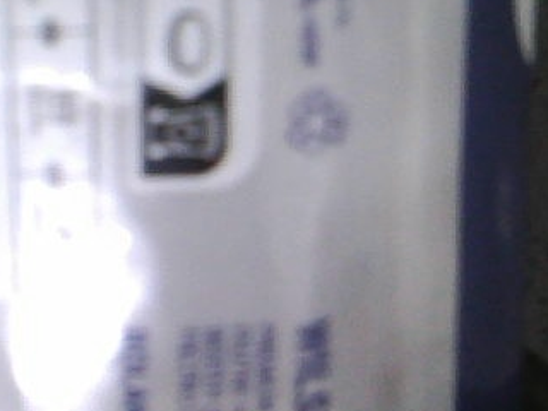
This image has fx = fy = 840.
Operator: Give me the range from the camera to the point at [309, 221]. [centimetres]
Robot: 6.2 centimetres
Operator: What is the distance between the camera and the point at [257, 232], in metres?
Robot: 0.064 metres
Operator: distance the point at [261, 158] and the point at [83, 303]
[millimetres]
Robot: 18 millimetres
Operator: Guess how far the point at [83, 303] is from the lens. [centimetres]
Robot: 6.5 centimetres
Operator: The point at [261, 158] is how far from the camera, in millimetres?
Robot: 62 millimetres
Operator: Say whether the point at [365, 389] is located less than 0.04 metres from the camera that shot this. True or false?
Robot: False
